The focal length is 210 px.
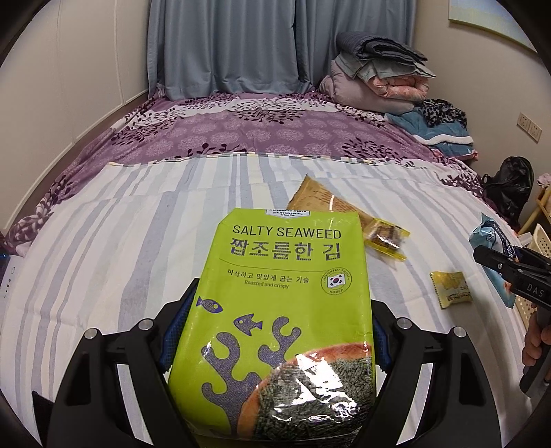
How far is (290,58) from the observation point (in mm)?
990

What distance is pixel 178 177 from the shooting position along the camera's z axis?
1.477 feet

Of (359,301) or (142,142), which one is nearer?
(359,301)

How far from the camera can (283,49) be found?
0.953 metres

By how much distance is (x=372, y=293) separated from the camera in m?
0.208

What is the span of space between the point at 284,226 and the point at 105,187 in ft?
1.757

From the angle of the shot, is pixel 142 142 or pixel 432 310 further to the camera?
pixel 142 142

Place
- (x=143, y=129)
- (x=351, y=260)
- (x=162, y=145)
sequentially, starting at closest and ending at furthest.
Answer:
(x=351, y=260) → (x=162, y=145) → (x=143, y=129)

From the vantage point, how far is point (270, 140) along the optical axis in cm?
65.5

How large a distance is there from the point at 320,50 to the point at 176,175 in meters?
1.319

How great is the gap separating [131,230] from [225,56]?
124.0 cm

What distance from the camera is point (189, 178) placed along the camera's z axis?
1.484ft

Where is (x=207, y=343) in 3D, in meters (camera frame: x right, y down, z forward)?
(-0.026, 0.047, 0.072)

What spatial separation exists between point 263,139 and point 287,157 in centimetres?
14.7

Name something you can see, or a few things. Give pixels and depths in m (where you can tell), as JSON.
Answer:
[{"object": "small yellow packet", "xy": [451, 288]}, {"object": "seaweed bag", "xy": [279, 310], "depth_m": 0.085}]

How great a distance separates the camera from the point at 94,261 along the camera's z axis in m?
0.215

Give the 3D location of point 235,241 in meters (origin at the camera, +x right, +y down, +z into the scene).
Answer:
(-0.020, 0.008, 0.111)

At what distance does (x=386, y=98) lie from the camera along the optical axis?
97.9 cm
